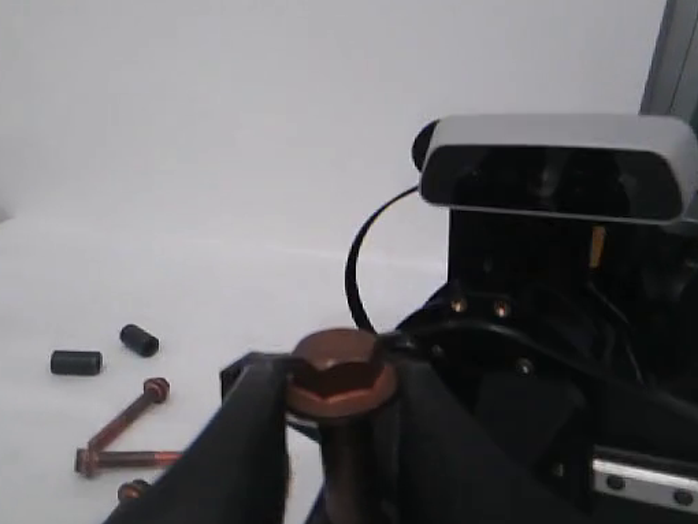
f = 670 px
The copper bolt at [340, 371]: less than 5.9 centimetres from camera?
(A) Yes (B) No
B
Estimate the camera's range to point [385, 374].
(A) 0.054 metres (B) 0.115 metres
B
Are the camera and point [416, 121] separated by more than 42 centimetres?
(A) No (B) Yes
B
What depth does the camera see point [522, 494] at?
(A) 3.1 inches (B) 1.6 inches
A
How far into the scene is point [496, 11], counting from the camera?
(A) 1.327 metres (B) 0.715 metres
B
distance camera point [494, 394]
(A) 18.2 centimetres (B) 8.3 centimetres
A
